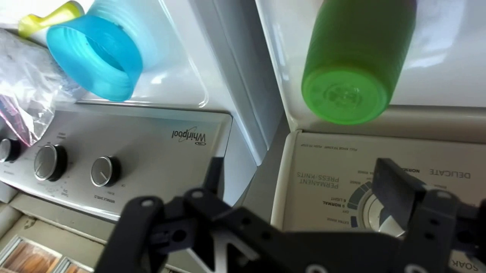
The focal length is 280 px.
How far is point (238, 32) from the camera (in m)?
0.370
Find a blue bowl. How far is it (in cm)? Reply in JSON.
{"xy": [94, 56], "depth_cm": 41.2}
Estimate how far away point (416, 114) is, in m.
0.299
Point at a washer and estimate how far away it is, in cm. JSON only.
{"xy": [448, 87], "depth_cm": 26.5}
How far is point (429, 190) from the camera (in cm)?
11.9
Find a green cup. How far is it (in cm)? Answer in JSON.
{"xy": [355, 63], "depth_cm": 16.6}
